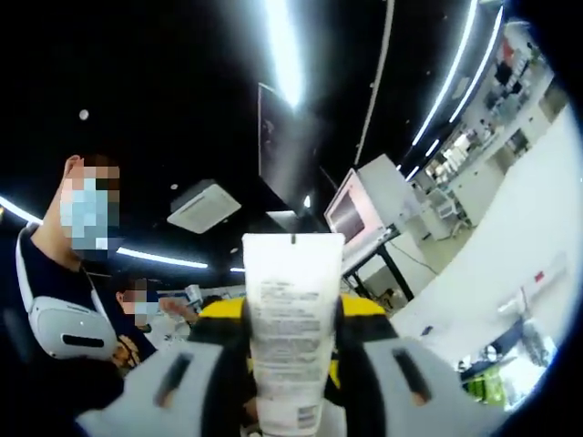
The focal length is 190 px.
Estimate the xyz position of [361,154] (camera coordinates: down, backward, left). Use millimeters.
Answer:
(-1391, -3958, -1599)

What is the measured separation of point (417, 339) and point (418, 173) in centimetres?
545.3

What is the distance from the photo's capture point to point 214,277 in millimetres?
5199

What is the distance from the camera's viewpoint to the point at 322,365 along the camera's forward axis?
0.088 meters

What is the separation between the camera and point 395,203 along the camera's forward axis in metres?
3.808

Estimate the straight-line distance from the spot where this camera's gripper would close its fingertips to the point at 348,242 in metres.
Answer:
0.671

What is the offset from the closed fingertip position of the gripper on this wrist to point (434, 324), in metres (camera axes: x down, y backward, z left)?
(0.132, -0.090, -0.238)

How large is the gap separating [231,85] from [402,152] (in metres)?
4.638

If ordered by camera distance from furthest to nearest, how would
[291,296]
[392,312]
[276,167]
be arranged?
[392,312] → [276,167] → [291,296]

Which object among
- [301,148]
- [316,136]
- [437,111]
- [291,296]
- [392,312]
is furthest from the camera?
[437,111]

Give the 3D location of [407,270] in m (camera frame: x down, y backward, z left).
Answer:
(0.547, -1.590, -1.166)

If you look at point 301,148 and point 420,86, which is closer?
point 301,148

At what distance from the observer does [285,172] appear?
34.08 inches

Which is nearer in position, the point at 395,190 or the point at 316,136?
the point at 316,136

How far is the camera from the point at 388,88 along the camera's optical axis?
2.446 meters

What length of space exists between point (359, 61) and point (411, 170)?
3839mm

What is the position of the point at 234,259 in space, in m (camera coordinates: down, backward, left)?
(1.226, -5.081, 1.547)

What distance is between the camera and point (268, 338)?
92 millimetres

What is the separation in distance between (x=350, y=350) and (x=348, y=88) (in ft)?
10.021

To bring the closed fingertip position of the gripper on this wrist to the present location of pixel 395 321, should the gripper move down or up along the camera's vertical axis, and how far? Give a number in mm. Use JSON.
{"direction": "down", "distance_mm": 186}

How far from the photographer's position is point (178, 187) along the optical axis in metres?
2.254

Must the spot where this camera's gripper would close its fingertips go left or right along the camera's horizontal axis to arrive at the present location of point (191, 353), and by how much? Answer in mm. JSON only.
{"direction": "left", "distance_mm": 48}

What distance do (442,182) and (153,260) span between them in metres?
6.927

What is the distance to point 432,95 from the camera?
2.715 meters

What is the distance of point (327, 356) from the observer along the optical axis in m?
0.090

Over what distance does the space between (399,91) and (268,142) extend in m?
3.368

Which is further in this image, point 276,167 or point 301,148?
point 276,167
